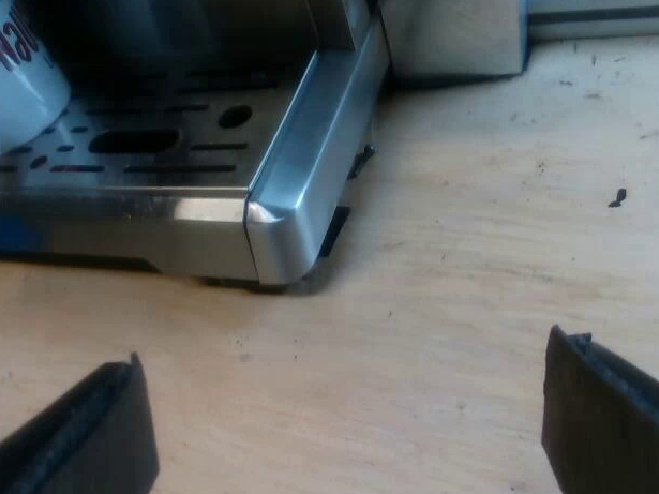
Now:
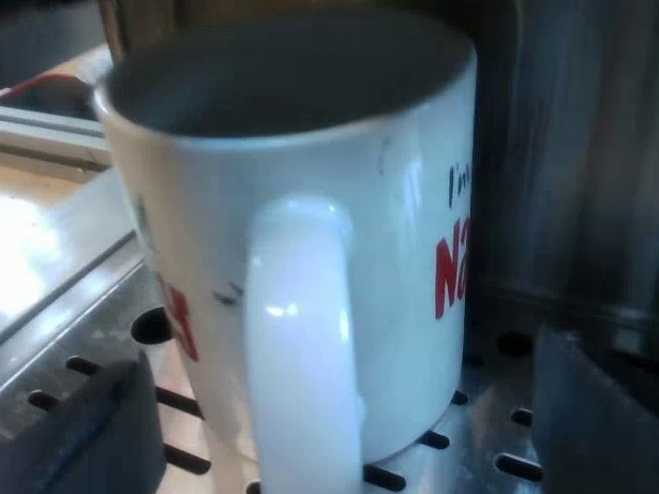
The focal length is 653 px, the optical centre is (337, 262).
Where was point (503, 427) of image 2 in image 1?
[78, 119]
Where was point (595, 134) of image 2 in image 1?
out of view
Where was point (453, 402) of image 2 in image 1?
[60, 116]
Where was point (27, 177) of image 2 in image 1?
out of view
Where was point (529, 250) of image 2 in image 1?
[96, 37]
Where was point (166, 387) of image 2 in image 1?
out of view
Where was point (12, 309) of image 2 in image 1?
out of view
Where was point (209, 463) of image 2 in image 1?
out of view
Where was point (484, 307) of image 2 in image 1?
[89, 73]
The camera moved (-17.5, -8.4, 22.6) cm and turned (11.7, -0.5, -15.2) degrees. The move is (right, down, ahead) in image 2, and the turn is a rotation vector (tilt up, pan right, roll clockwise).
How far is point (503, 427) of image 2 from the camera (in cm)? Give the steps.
Match in image 1: (78, 119)
Lens distortion: small
Corrected for the turn = (78, 119) rotated by (-11.7, 0.5, 15.2) degrees = (120, 194)
Shift in x = 120 − 503 = -383 px
Pixels from centre = 120 − 337 = -217 px
Depth = (focal length × move right − pixels from centre × move ahead) / shift = (653 × (-17.5) − (-217) × 22.6) / (-383) = (-11427.5 − (-4904.2)) / (-383) = -6523.3 / (-383) = 17.0 cm
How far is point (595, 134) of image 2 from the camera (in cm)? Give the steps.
Match in image 1: out of view, so can't triangulate
Depth ≈ 17.5 cm
